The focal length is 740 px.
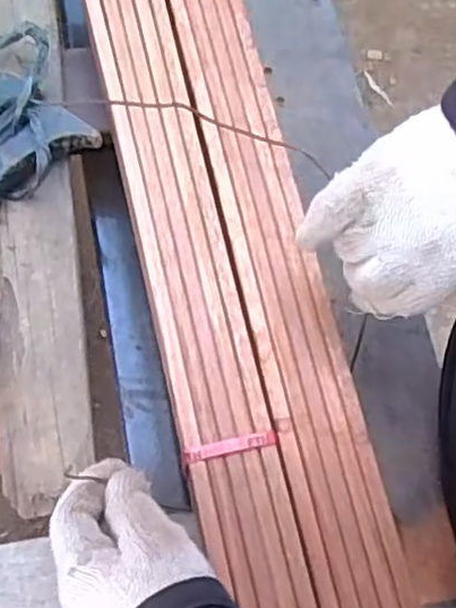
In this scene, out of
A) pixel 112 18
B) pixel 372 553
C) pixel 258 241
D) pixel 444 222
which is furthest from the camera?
pixel 112 18

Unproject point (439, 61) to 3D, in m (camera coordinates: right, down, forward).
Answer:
(0.450, -0.517, 1.620)

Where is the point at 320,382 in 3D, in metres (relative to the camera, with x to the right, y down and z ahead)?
(0.062, 0.052, 0.502)

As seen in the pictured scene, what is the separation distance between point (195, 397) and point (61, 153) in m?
0.229

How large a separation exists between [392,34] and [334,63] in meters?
1.057

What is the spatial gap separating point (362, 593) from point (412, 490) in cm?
11.4

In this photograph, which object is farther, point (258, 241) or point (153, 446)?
point (153, 446)

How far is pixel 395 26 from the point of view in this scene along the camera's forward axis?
1.646 meters

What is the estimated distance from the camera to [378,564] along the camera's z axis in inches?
18.41

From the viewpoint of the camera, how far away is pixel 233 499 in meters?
0.473

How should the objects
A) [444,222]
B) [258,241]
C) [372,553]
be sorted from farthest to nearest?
[258,241]
[372,553]
[444,222]

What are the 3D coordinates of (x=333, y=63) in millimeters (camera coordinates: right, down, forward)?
(95, -217, 681)

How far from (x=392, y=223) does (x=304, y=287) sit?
0.118 meters

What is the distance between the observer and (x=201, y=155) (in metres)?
0.552

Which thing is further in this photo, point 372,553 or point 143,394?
point 143,394

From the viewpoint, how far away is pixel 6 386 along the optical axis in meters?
0.539

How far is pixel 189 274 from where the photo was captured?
521mm

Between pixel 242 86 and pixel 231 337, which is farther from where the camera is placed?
pixel 242 86

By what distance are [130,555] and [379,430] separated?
0.774 feet

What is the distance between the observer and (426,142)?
427 mm

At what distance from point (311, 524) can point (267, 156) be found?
0.864 feet

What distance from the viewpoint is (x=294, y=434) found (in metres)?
0.487

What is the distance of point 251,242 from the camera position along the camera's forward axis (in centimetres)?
53.2
